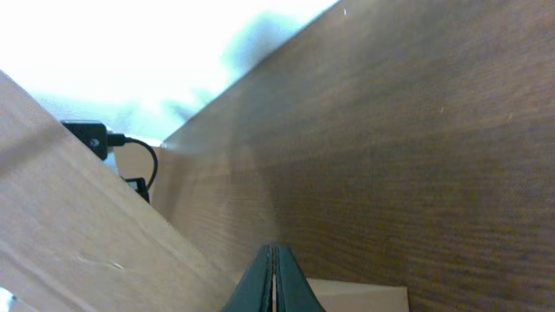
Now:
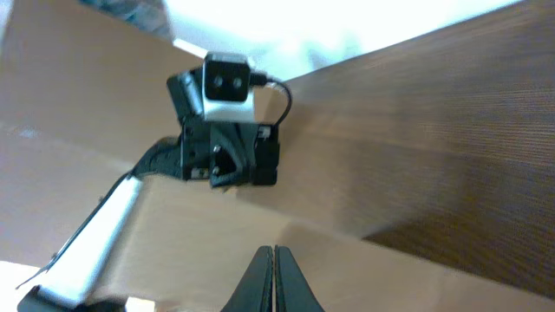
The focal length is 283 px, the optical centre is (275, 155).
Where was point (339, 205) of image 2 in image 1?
[226, 245]
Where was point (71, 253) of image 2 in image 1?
out of view
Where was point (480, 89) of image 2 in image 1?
[297, 98]
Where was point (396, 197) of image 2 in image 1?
[265, 216]
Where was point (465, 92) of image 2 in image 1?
[289, 103]
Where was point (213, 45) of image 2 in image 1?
[73, 119]
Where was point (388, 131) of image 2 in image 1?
[247, 156]
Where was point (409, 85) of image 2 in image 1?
[253, 110]
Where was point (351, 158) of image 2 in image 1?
[226, 193]
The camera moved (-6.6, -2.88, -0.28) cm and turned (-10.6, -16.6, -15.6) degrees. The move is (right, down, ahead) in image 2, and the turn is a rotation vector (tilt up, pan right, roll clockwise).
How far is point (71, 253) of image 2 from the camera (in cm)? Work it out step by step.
In image 1: out of view, so can't triangulate
Estimated depth ≈ 34.6 cm
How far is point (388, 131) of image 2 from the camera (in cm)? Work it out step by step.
In image 1: (247, 156)
Lens distortion: small
With the camera's turn undone = (247, 156) rotated by (10.6, 16.6, 15.6) degrees = (337, 107)
Parallax in x = 337 - 388 = -51 px
Pixels from centre = 337 - 275 = 62 px
Depth = (focal length · move right - pixels from centre · move ahead) / parallax = (283 · (-6.6) - 62 · (-0.28)) / (-51) = (-1867.8 - (-17.36)) / (-51) = -1850.44 / (-51) = 36.3 cm
